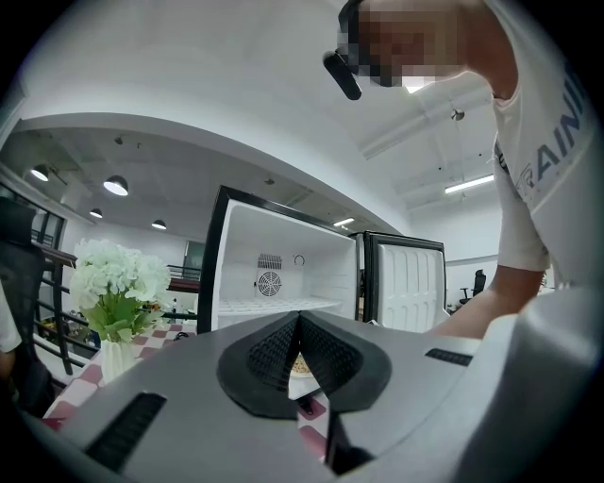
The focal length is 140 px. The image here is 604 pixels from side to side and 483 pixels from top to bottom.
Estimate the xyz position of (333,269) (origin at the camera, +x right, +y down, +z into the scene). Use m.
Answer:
(0.117, 0.092, 0.469)

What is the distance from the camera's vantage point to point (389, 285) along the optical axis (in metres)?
0.377

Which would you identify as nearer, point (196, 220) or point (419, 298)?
point (419, 298)

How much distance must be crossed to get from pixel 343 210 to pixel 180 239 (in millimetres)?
5422

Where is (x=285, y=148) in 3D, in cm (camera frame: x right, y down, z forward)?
(-14.4, -101.2, 137.4)

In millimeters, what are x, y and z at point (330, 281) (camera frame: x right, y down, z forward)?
(108, 134, 469)

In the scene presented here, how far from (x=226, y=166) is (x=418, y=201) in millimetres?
5085

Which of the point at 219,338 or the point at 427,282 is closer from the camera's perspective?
the point at 219,338

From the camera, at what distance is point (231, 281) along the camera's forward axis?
1.288 ft

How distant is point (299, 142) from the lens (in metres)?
1.514

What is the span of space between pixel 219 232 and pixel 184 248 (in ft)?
17.649

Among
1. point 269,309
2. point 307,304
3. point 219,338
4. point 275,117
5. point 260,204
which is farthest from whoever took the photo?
point 275,117

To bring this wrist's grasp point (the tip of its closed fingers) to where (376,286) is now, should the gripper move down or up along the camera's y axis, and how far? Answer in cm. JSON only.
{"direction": "down", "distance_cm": 7.2}

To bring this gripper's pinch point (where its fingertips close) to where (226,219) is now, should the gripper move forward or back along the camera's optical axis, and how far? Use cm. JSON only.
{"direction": "forward", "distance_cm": 10.6}

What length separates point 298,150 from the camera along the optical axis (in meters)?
1.484

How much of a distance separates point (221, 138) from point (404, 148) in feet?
10.039

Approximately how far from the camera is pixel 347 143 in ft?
7.108

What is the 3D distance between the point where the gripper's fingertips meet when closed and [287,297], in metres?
0.411

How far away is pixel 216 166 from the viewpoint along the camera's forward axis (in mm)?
2352

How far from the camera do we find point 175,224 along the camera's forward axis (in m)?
3.497

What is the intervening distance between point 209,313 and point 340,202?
2.168 m

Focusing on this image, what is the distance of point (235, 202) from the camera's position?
229mm

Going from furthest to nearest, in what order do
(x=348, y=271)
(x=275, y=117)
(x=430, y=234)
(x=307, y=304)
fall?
1. (x=430, y=234)
2. (x=275, y=117)
3. (x=348, y=271)
4. (x=307, y=304)

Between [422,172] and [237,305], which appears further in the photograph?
[422,172]

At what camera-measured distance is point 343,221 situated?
15.020 ft

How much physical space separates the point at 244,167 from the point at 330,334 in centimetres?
303.4

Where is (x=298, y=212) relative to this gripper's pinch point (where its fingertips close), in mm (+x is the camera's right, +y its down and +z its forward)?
(-8, -118, 199)
